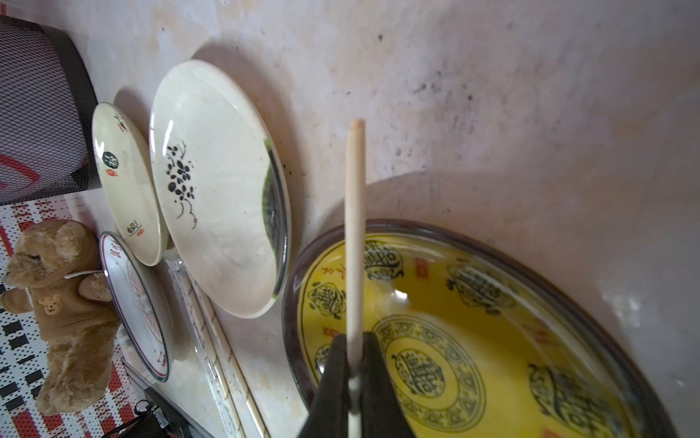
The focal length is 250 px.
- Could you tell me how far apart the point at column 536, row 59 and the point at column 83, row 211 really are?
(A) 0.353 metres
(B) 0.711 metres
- B
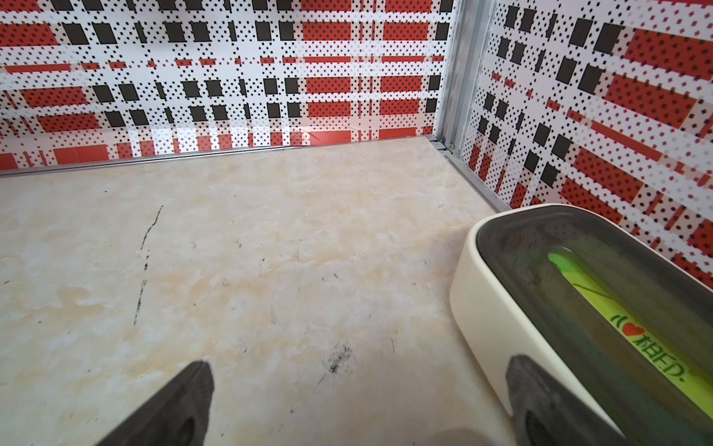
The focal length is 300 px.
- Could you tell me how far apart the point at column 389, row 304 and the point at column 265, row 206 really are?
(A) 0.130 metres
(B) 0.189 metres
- B
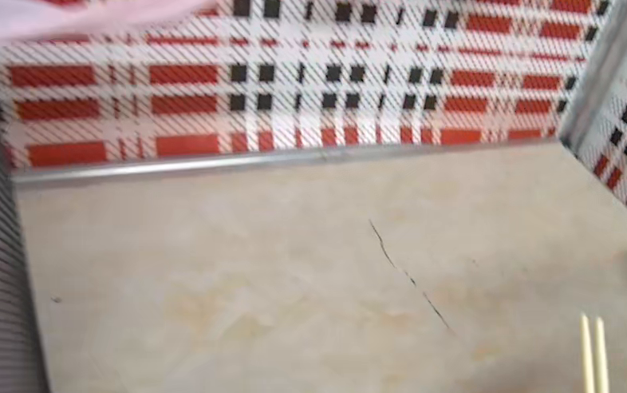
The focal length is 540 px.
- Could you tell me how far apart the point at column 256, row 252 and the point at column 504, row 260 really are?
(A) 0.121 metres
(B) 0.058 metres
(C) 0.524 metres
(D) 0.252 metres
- D
